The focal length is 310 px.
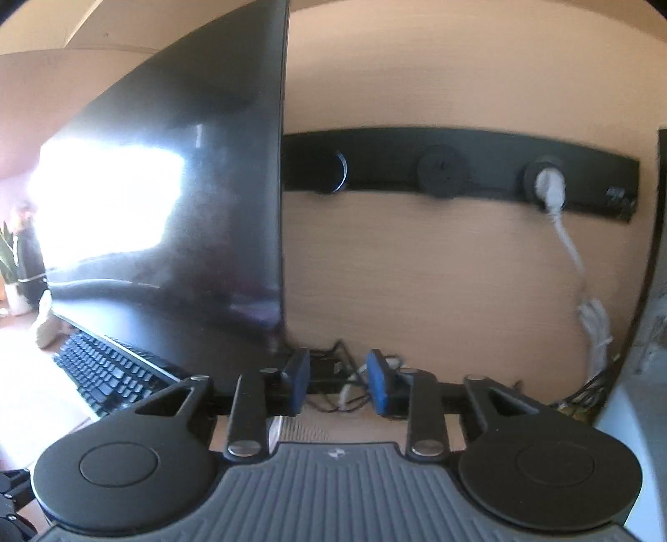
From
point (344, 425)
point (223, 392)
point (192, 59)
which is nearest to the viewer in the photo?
point (223, 392)

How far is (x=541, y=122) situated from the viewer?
0.27 metres

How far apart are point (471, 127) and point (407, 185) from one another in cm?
10.2

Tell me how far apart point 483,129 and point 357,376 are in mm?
339

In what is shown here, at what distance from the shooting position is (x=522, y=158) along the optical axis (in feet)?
0.93

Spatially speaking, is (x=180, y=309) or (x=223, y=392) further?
(x=180, y=309)

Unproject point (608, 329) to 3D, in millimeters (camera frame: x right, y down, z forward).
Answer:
(324, 57, 279)

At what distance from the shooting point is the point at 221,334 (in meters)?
0.27

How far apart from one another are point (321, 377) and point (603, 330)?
0.38m

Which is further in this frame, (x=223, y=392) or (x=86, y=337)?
(x=86, y=337)

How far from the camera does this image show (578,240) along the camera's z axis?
289 mm

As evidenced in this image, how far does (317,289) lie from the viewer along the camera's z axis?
0.46 m

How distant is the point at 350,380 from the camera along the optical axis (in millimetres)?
409

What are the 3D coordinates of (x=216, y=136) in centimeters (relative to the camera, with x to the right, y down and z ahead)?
(-9.5, -11.2, 21.7)

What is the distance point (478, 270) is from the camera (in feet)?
1.17

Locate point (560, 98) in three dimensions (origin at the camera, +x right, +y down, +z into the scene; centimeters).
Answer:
(24.6, -20.5, 24.6)

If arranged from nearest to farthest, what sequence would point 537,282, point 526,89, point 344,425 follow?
1. point 526,89
2. point 537,282
3. point 344,425

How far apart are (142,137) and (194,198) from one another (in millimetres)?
105

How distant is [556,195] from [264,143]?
0.28m

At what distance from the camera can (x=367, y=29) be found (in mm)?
303

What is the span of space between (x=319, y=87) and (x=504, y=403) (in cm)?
40.0

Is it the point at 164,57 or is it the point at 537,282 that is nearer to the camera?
the point at 164,57

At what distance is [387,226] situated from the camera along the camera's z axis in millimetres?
388
